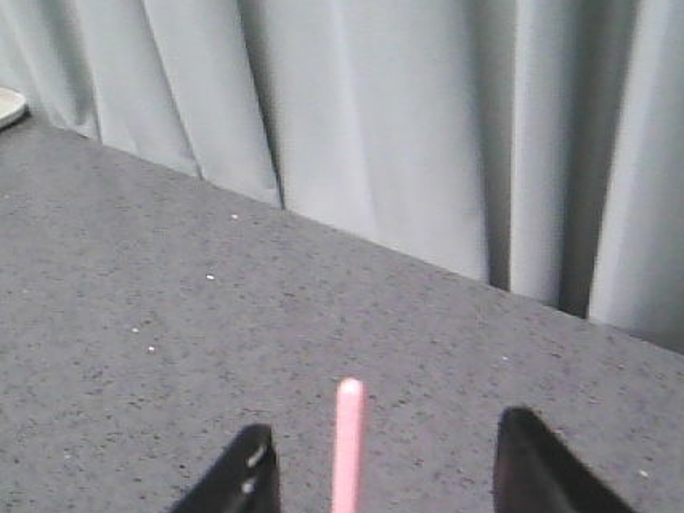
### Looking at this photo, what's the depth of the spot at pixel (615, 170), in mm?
479 millimeters

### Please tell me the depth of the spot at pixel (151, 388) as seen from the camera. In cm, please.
51.8 centimeters

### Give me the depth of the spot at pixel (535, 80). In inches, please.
18.3 inches

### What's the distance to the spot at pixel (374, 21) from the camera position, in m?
0.493 meters

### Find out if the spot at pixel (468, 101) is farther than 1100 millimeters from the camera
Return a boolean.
False

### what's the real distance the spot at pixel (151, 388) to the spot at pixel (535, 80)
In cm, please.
30.8 centimeters

